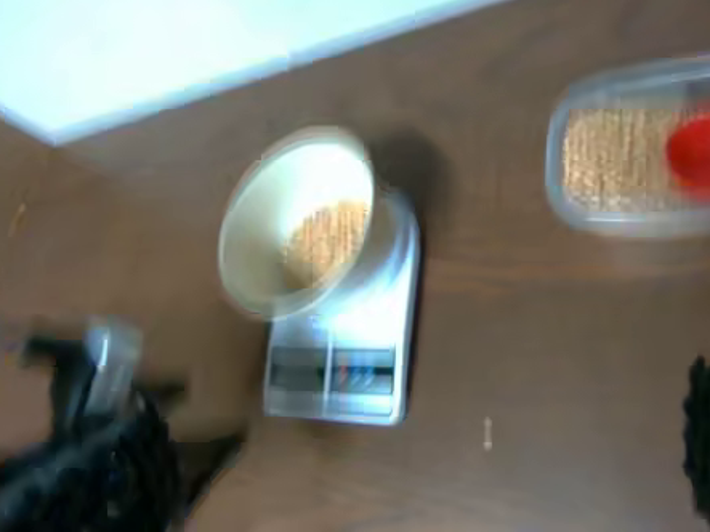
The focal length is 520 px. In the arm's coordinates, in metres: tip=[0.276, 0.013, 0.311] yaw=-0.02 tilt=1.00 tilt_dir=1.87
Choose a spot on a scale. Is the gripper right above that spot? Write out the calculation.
Scale: at (338, 353)
Spot straight below the gripper: (619, 499)
Offset right in the image ≈ -0.219 m
Offset up in the image ≈ 0.122 m
Image right, in the arm's axes = (cos(yaw), sin(yaw)) = (cos(-0.02), sin(-0.02)) = (1.000, -0.020)
Image up, in the arm's axes = (-sin(yaw), cos(yaw)) = (0.020, 1.000)
Move = offset right × image right + offset up × image up = -0.219 × (1.000, -0.020) + 0.122 × (0.020, 1.000) = (-0.217, 0.126) m
Goal = tip + move = (0.276, 0.013) + (-0.217, 0.126) = (0.059, 0.139) m
Distance to move = √((-0.217)² + 0.126²) = 0.251 m
Lined up (within 0.02 m)? 0.251 ≥ 0.02, so no
